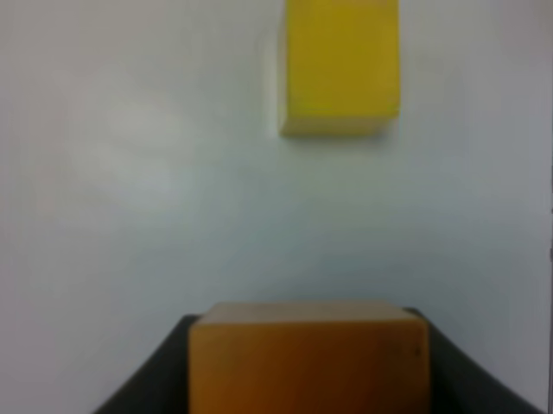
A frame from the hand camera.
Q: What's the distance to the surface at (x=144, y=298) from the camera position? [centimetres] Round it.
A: 20 cm
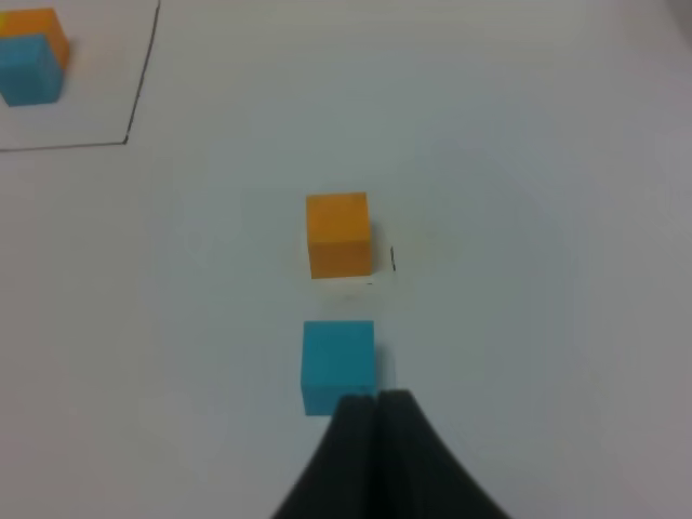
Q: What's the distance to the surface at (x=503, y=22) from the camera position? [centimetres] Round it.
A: 60 cm
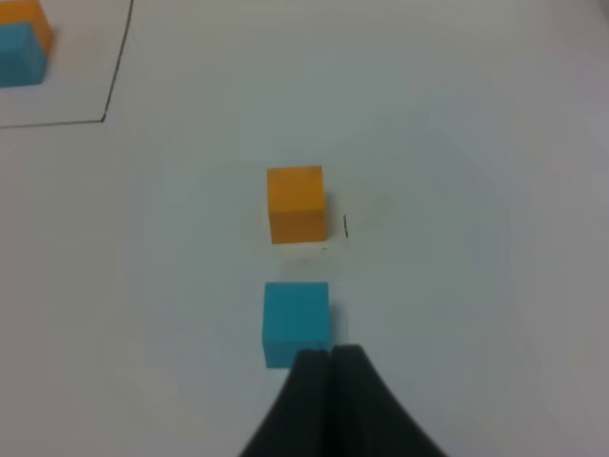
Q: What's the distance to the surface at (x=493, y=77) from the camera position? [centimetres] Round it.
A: 53 cm
